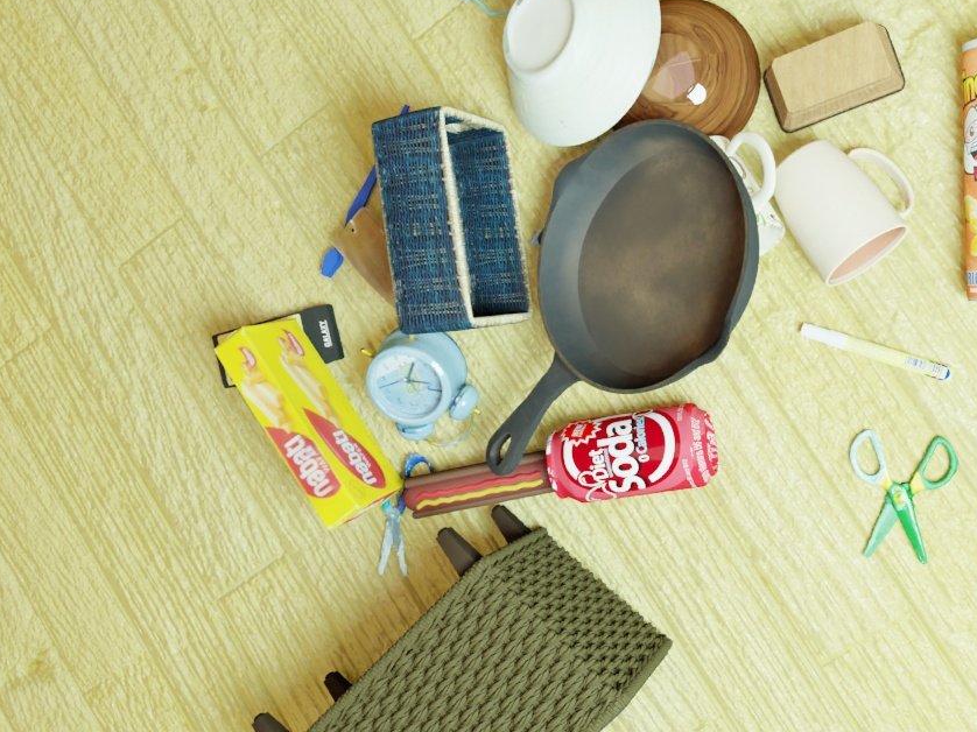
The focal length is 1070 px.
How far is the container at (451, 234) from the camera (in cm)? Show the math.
Edge pixels: (435, 107), (465, 329)
True size ≈ 19.9 cm
Size in pixels = √((465 - 435)² + (329 - 107)²) = 224 px
Depth = focal length × true size / size in pixels = 1070 × 19.9 / 224 = 95.1 cm
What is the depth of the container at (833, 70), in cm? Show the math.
Edge pixels: (770, 100), (895, 51)
True size ≈ 11.4 cm
Size in pixels = √((895 - 770)² + (100 - 51)²) = 134 px
Depth = focal length × true size / size in pixels = 1070 × 11.4 / 134 = 91.0 cm
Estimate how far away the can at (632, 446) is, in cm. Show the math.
Edge pixels: (546, 469), (716, 441)
True size ≈ 15.4 cm
Size in pixels = √((716 - 546)² + (469 - 441)²) = 172 px
Depth = focal length × true size / size in pixels = 1070 × 15.4 / 172 = 95.8 cm
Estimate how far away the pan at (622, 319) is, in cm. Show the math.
Edge pixels: (591, 148), (516, 468)
True size ≈ 28.1 cm
Size in pixels = √((591 - 516)² + (468 - 148)²) = 329 px
Depth = focal length × true size / size in pixels = 1070 × 28.1 / 329 = 91.4 cm
